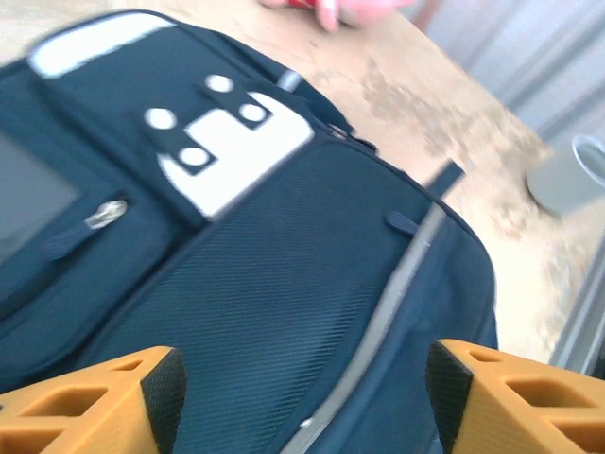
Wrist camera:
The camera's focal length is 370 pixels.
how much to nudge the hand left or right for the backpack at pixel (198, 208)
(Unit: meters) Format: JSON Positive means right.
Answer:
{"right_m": -0.066}
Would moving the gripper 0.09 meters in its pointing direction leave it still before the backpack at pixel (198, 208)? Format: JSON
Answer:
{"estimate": true}
